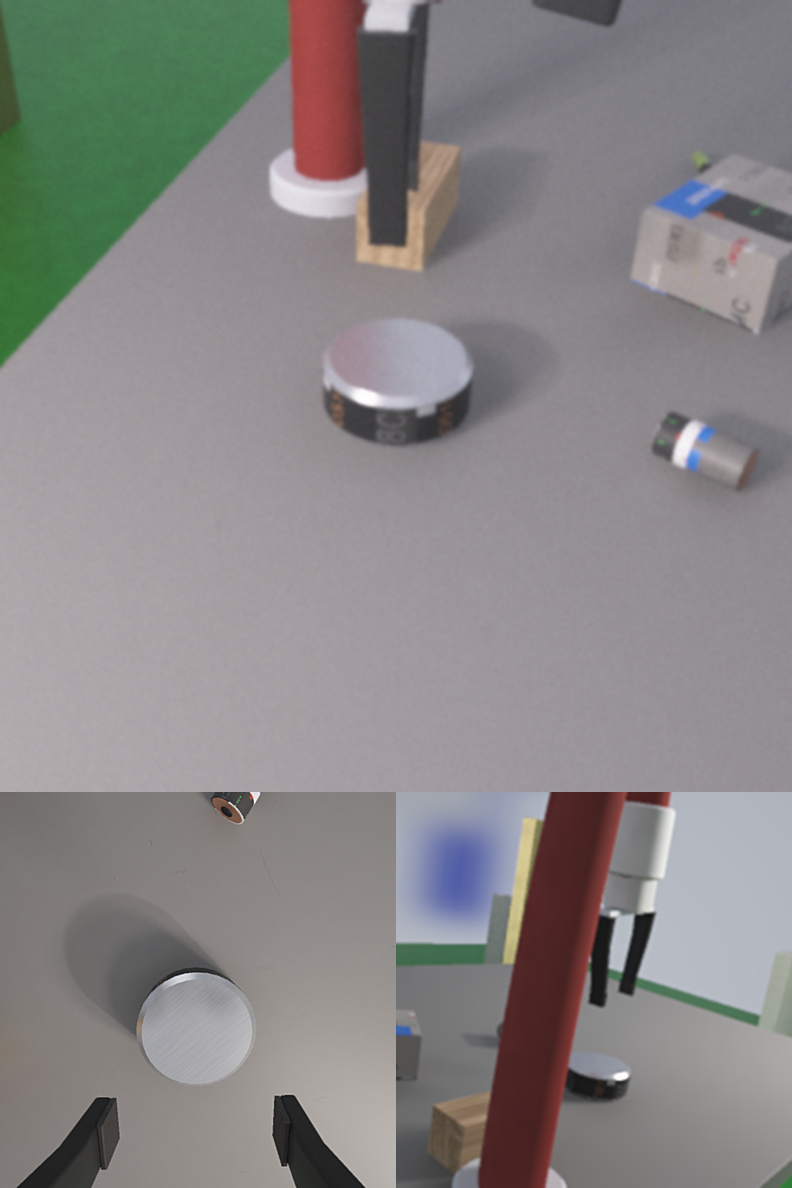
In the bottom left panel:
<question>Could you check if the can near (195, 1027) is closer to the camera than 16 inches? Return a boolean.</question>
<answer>true</answer>
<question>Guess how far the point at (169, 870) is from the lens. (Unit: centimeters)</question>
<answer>Looks like 21.6 centimeters.</answer>
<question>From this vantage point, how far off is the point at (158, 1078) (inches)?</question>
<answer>The camera is 9.8 inches from the point at (158, 1078).</answer>
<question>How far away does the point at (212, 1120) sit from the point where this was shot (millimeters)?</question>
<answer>It's about 261 millimeters away.</answer>
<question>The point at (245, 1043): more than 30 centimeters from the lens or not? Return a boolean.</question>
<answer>false</answer>
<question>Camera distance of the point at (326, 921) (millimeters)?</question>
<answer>It's roughly 229 millimeters from the lens.</answer>
